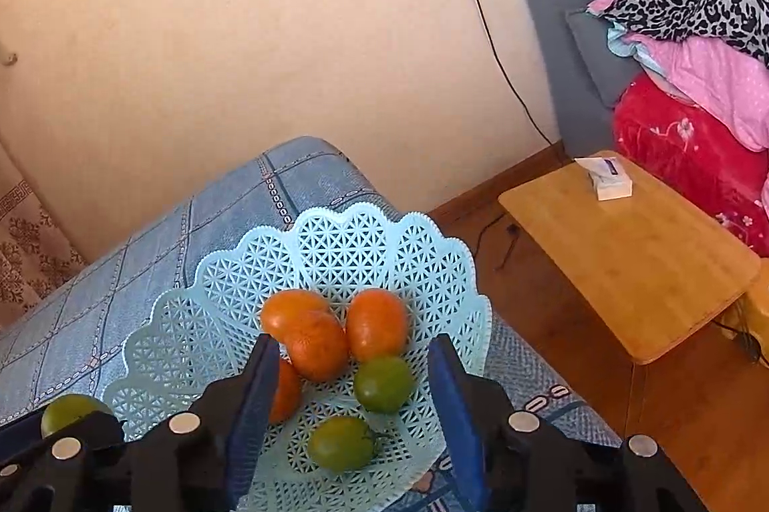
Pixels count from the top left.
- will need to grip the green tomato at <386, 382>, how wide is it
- 0.030 meters
